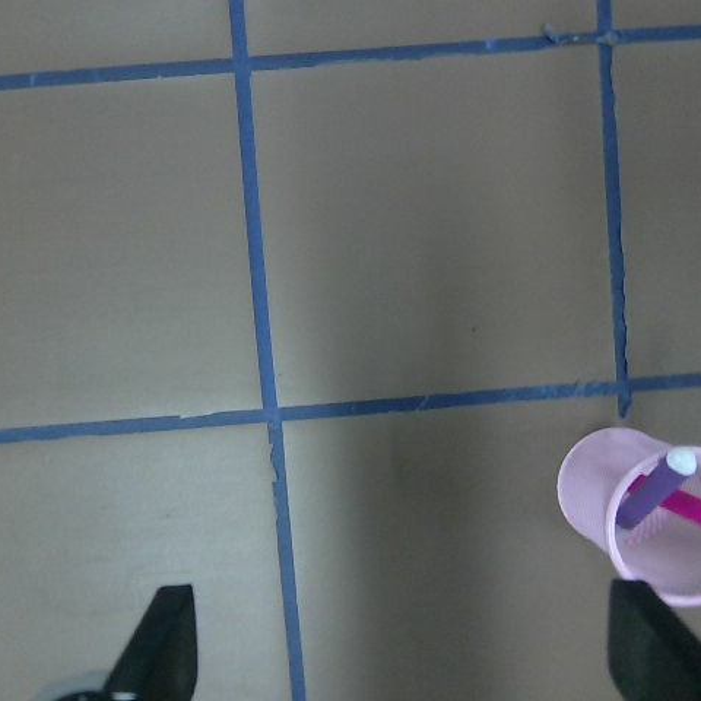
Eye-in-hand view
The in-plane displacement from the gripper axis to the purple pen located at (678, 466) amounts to 16.0cm to the right and 2.4cm down.
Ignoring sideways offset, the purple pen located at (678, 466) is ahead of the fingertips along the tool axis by 19.3cm.
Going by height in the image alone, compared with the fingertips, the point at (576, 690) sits lower.
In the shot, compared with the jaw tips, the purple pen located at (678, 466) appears higher.
